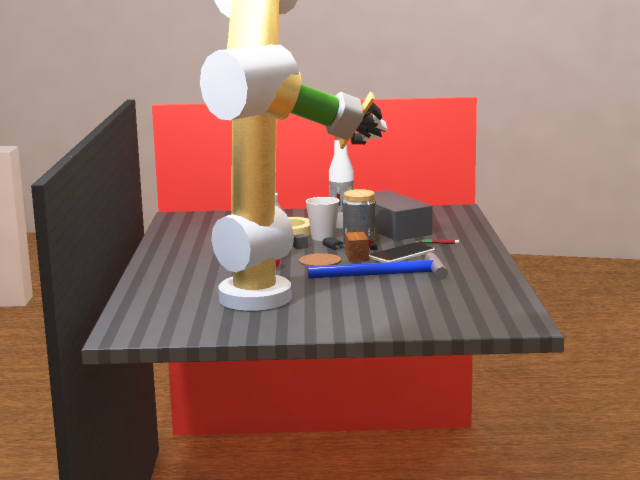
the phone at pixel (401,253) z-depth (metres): 2.39
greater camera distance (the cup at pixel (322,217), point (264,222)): cup at pixel (322,217)
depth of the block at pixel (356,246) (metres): 2.36
